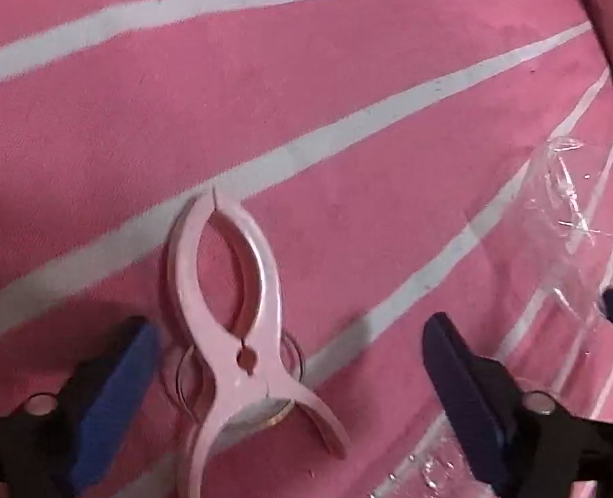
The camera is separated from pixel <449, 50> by 193 mm.
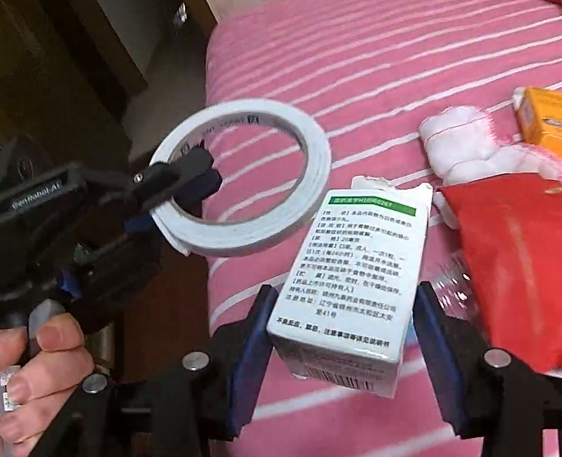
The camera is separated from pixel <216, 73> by 822 mm.
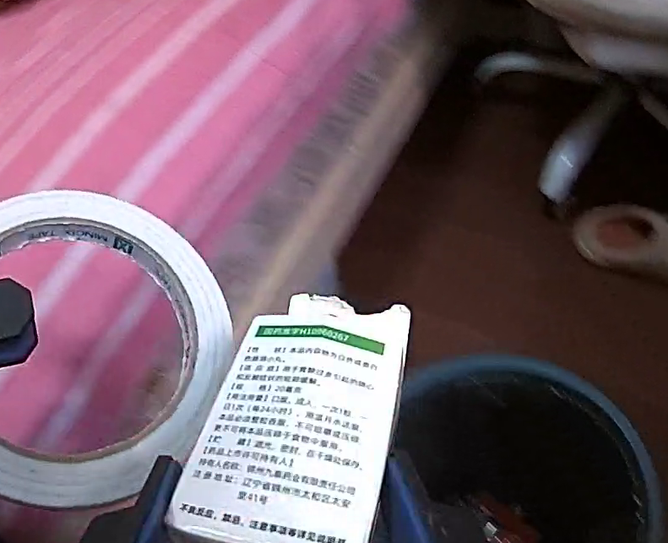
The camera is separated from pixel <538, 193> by 873 mm.
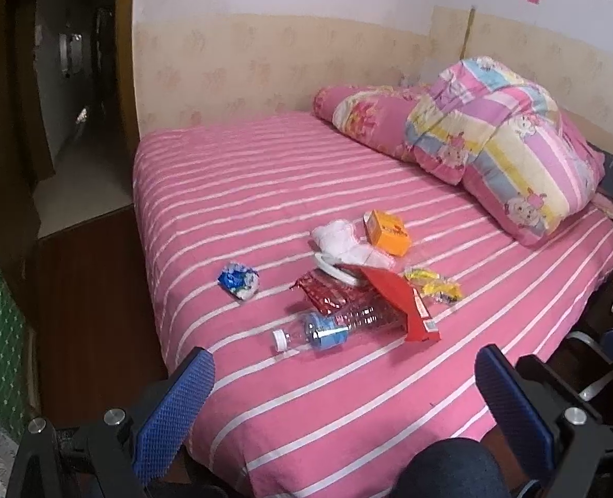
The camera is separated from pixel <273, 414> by 393 mm.
